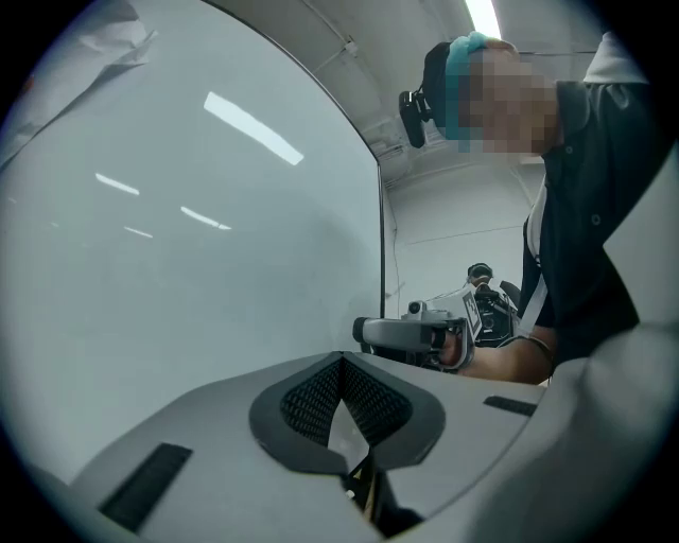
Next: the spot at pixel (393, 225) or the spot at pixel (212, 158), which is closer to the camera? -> The spot at pixel (212, 158).
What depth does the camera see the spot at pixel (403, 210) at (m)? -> 2.08 metres.
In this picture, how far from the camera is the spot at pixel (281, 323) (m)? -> 0.17 metres.
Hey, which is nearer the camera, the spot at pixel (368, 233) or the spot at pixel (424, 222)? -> The spot at pixel (368, 233).
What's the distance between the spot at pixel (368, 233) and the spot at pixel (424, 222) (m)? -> 1.92 metres.
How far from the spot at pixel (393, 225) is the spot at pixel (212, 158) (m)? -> 2.21 metres.
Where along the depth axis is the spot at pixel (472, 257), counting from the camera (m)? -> 1.50 metres.
